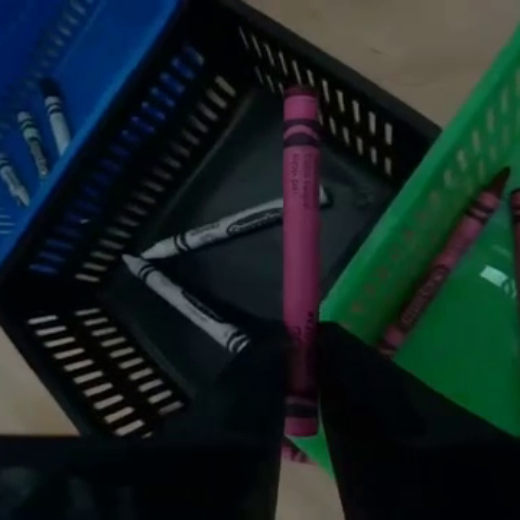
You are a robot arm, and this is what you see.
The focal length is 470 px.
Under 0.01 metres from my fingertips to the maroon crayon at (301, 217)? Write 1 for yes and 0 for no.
0

